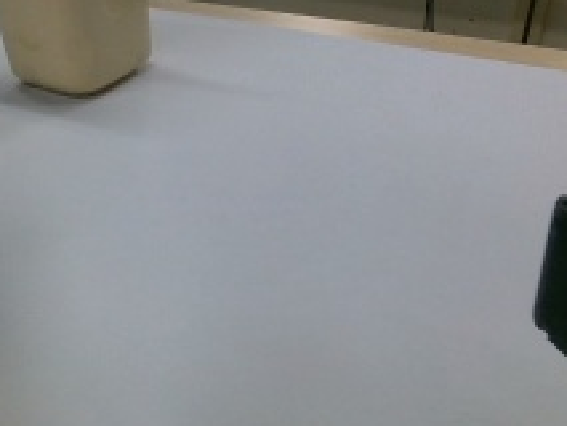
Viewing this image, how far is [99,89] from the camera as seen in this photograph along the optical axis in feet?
1.195

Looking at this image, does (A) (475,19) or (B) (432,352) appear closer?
(B) (432,352)

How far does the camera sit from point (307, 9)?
1.585 m

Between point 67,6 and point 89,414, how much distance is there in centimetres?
24.7

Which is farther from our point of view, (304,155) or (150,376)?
(304,155)

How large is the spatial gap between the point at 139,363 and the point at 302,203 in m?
0.109

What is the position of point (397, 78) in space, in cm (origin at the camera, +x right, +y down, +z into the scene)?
(7.3, -8.8, 38.4)

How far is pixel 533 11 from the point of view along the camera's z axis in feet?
4.568

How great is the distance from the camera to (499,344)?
20.6 cm

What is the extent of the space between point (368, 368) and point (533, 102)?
0.228 m

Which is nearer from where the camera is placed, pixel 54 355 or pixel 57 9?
pixel 54 355

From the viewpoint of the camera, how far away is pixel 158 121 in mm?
337

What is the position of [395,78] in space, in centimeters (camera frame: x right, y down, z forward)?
(7.1, -8.8, 38.4)

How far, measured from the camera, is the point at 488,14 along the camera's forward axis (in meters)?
1.428

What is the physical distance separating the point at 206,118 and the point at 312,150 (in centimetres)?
7.1

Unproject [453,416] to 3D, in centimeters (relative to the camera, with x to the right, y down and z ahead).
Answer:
(4.9, 6.0, 18.3)

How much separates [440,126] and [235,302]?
0.174 m

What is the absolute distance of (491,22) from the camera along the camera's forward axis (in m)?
1.437

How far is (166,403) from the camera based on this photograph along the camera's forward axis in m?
0.183

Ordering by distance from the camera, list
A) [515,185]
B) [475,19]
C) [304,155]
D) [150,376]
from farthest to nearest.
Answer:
[475,19] > [304,155] > [515,185] > [150,376]

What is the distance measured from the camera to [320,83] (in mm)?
381

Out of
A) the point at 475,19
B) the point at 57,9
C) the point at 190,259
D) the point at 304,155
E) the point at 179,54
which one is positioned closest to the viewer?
the point at 190,259

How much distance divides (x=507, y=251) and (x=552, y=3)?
133.6 centimetres
